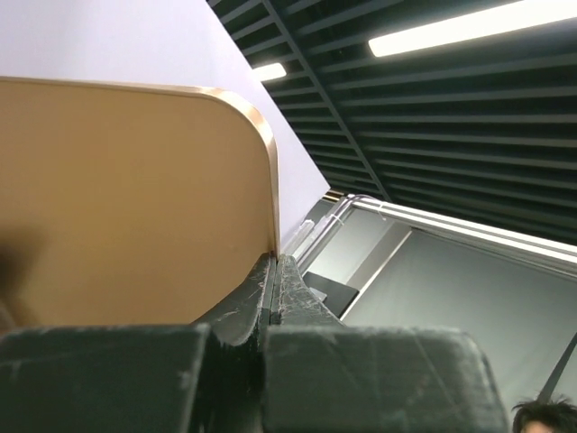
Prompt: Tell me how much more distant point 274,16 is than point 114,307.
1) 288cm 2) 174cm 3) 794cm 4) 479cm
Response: 1

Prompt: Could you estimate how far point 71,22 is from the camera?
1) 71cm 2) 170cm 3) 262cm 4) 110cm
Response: 1

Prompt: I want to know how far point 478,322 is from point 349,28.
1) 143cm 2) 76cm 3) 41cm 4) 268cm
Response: 4

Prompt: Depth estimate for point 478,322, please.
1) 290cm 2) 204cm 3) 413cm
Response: 1

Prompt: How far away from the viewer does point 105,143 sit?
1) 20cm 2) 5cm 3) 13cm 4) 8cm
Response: 3

